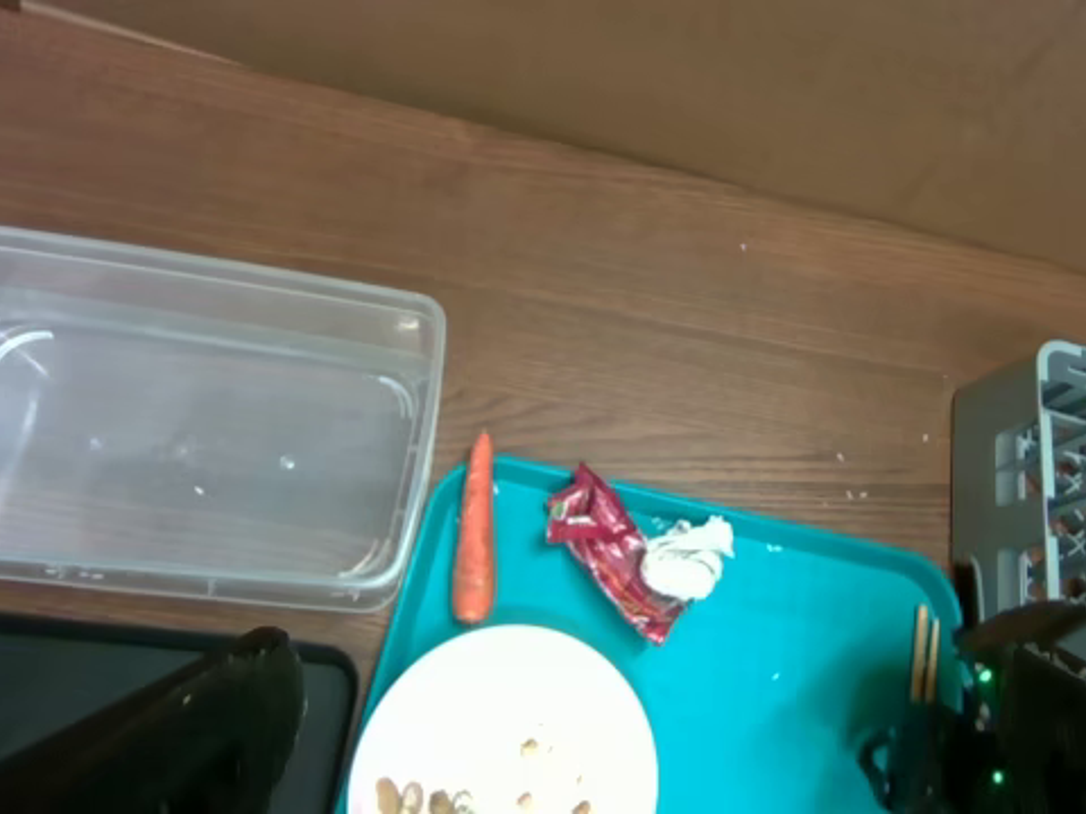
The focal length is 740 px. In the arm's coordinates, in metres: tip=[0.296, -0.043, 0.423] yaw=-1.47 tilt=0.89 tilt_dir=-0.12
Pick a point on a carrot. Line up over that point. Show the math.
Carrot: pixel (473, 579)
Where the gripper would land: (478, 707)
Gap right in the picture ≈ -0.011 m
Gap up in the picture ≈ 0.078 m
Picture right, in the arm's axes = (cos(yaw), sin(yaw)) = (cos(-1.47), sin(-1.47)) = (0.101, -0.995)
Picture up, in the arm's axes = (-sin(yaw), cos(yaw)) = (0.995, 0.101)
Move = gap right × picture right + gap up × picture up = -0.011 × (0.101, -0.995) + 0.078 × (0.995, 0.101) = (0.076, 0.019) m
Goal = tip + move = (0.296, -0.043) + (0.076, 0.019) = (0.372, -0.024) m
Distance to move = √(0.076² + 0.019²) = 0.078 m
Lined up before the move (within 0.02 m)? 0.078 ≥ 0.02, so no
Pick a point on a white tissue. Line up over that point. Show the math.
White tissue: pixel (688, 550)
Where the gripper would land: (478, 707)
Gap right in the picture ≈ 0.134 m
Gap up in the picture ≈ 0.106 m
Picture right, in the arm's axes = (cos(yaw), sin(yaw)) = (cos(-1.47), sin(-1.47)) = (0.101, -0.995)
Picture up, in the arm's axes = (-sin(yaw), cos(yaw)) = (0.995, 0.101)
Move = gap right × picture right + gap up × picture up = 0.134 × (0.101, -0.995) + 0.106 × (0.995, 0.101) = (0.119, -0.123) m
Goal = tip + move = (0.296, -0.043) + (0.119, -0.123) = (0.415, -0.166) m
Distance to move = √(0.119² + (-0.123)²) = 0.171 m
Lined up before the move (within 0.02 m)? 0.171 ≥ 0.02, so no
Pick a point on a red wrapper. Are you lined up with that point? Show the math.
Red wrapper: pixel (593, 527)
Where the gripper would land: (478, 707)
Gap right in the picture ≈ 0.066 m
Gap up in the picture ≈ 0.117 m
Picture right, in the arm's axes = (cos(yaw), sin(yaw)) = (cos(-1.47), sin(-1.47)) = (0.101, -0.995)
Picture up, in the arm's axes = (-sin(yaw), cos(yaw)) = (0.995, 0.101)
Move = gap right × picture right + gap up × picture up = 0.066 × (0.101, -0.995) + 0.117 × (0.995, 0.101) = (0.123, -0.054) m
Goal = tip + move = (0.296, -0.043) + (0.123, -0.054) = (0.419, -0.097) m
Distance to move = √(0.123² + (-0.054)²) = 0.134 m
Lined up (within 0.02 m)? 0.134 ≥ 0.02, so no
